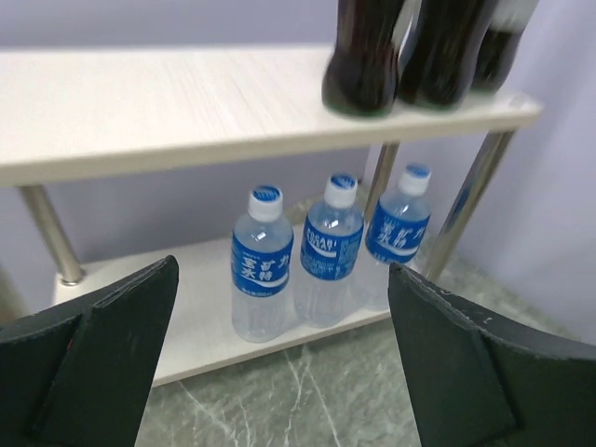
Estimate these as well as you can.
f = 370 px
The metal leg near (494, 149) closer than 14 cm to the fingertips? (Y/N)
N.
